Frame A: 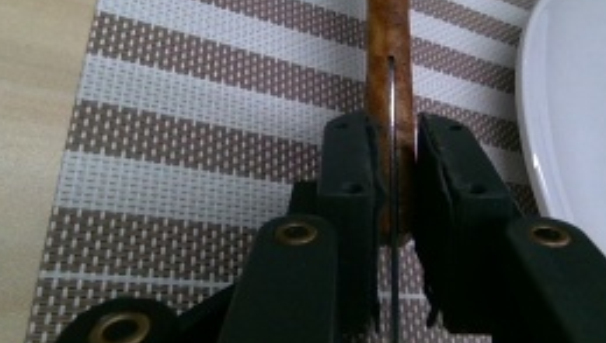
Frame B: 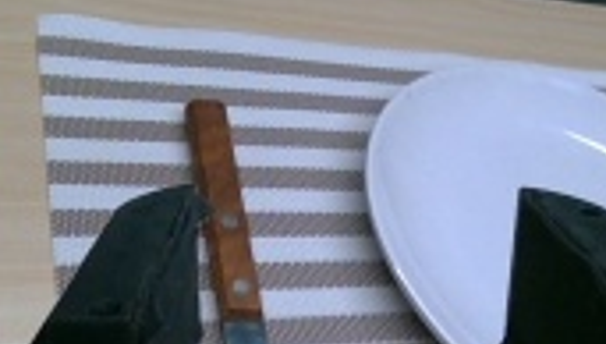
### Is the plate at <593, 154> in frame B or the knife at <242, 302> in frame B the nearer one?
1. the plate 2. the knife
2

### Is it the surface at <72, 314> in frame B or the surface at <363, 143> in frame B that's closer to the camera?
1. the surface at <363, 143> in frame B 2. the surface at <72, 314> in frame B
2

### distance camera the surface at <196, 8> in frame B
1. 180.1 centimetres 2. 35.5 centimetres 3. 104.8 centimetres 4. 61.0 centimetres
2

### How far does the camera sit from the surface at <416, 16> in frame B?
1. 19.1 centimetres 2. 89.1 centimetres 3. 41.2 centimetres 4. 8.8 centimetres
3

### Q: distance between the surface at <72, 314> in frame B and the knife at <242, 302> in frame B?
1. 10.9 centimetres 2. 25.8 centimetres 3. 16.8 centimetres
3

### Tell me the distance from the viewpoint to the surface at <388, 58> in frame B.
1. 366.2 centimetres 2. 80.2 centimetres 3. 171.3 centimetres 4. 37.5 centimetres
4

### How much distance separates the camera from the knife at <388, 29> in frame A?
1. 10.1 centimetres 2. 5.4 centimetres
1

